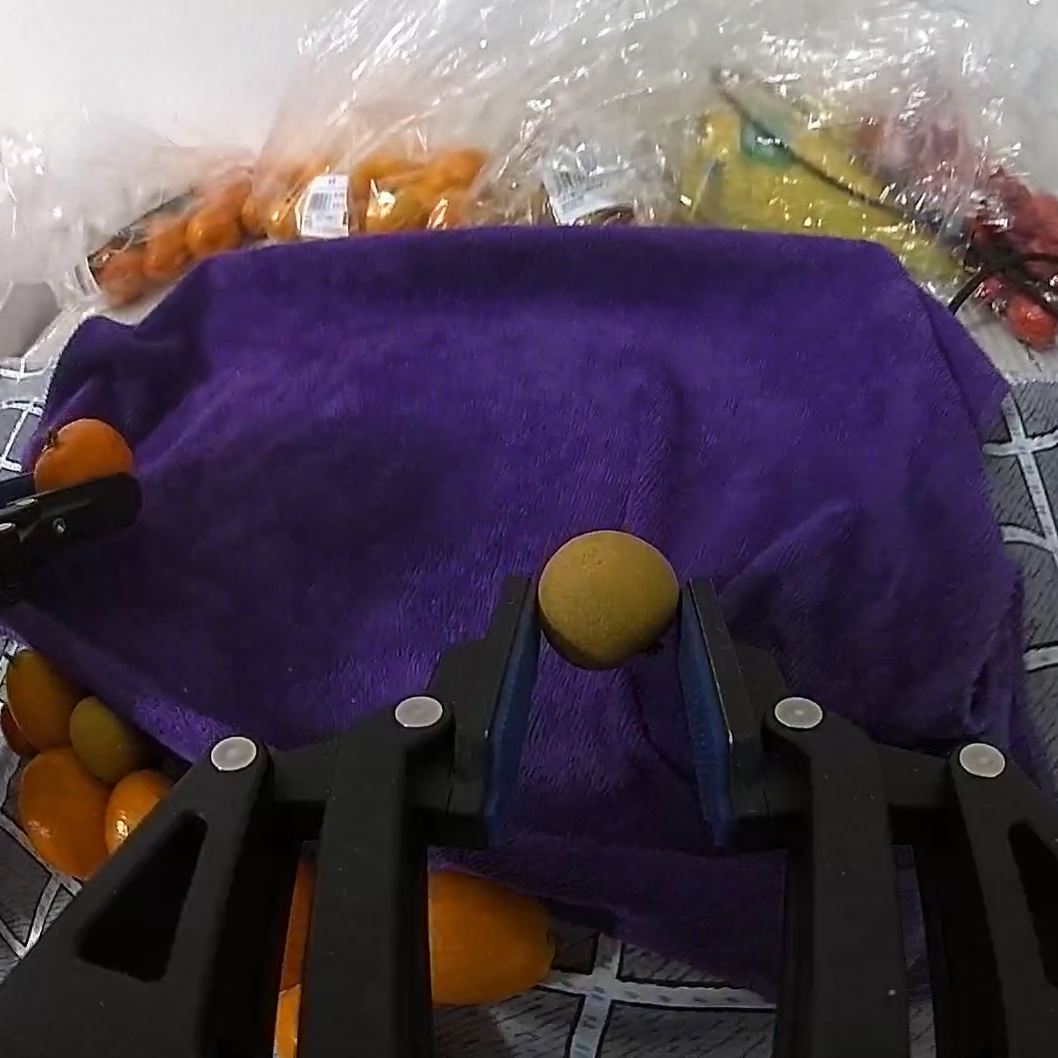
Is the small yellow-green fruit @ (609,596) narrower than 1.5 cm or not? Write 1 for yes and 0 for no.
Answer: 0
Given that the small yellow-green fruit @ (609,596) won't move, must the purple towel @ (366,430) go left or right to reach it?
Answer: right
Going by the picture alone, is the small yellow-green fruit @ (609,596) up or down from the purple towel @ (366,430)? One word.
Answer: down
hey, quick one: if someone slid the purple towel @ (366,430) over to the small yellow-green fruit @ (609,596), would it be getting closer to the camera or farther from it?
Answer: closer
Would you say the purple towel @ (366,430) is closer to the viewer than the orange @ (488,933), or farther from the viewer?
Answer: farther
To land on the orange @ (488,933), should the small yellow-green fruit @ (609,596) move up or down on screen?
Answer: down
